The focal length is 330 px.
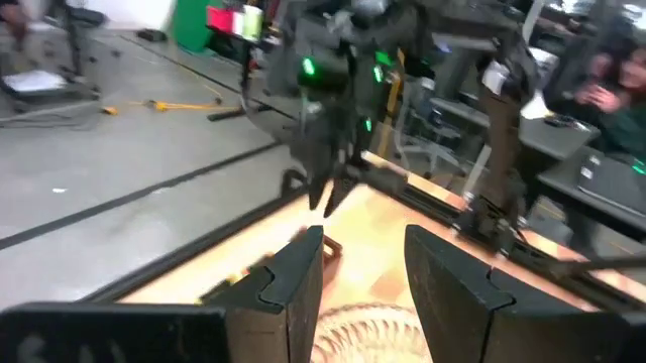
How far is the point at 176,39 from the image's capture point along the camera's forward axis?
13.416ft

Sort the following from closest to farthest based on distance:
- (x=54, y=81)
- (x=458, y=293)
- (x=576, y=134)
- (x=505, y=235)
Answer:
(x=458, y=293) < (x=505, y=235) < (x=576, y=134) < (x=54, y=81)

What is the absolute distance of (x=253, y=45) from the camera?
7.581 ft

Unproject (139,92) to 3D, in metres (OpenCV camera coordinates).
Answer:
(-1.682, -0.836, 2.933)

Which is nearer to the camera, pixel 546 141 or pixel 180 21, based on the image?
pixel 546 141

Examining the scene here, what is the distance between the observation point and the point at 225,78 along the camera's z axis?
3.758 metres

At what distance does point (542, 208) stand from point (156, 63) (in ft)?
13.210

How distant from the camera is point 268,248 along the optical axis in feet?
1.897

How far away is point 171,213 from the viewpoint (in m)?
1.734

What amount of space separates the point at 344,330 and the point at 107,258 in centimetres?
135.7

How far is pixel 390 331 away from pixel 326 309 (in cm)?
9.9

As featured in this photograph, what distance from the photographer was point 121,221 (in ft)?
5.275

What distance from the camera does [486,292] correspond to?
6.2 centimetres

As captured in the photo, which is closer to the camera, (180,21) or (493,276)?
(493,276)

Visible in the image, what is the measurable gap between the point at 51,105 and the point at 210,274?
9.059 feet

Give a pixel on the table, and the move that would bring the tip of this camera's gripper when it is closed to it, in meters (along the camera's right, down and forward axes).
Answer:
(550, 139), offset (0.704, -0.163, 0.922)

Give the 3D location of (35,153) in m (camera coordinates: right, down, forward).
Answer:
(-1.707, -0.182, 1.905)

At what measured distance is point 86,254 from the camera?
139.8 cm
